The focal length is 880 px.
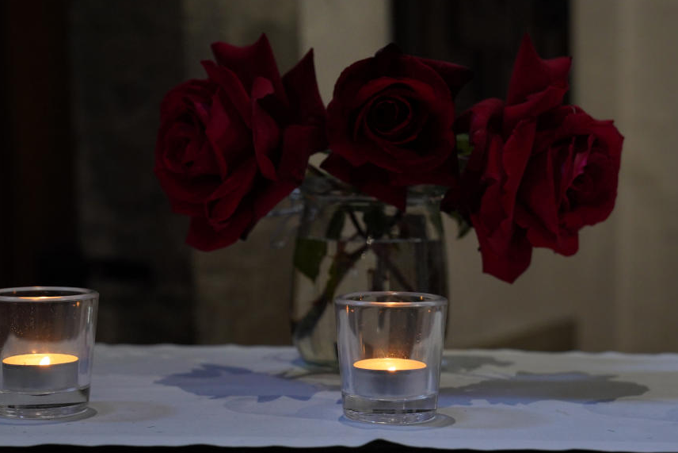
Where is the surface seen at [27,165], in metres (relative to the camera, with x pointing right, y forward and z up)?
(-0.62, 1.81, 0.12)

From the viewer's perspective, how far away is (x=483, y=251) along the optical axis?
734mm

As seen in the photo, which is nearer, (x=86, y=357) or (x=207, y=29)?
(x=86, y=357)

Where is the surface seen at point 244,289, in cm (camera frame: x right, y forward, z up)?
(-19, 176, -13)

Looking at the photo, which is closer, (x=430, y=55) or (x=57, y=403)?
(x=57, y=403)

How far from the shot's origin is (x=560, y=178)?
71 centimetres

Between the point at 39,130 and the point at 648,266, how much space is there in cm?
212

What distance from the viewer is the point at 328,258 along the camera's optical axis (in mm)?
837

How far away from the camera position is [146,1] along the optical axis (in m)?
1.74

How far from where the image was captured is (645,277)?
10.1 ft

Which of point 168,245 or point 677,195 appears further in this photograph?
point 677,195

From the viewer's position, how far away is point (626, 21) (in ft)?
10.1

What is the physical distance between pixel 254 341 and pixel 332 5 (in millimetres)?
703

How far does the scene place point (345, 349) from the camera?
63 centimetres

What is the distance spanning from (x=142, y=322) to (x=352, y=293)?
43.8 inches

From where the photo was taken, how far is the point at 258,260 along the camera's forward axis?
1775mm

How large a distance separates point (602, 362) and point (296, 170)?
0.43 metres

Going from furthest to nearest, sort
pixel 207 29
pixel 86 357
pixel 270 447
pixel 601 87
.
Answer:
pixel 601 87 > pixel 207 29 > pixel 86 357 > pixel 270 447

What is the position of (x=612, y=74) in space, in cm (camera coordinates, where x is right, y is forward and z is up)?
(94, 300, 52)

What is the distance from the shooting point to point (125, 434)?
61 centimetres

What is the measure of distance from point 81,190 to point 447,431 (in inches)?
55.5

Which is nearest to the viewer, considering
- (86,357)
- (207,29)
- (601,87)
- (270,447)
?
(270,447)

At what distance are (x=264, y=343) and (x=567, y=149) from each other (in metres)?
1.16
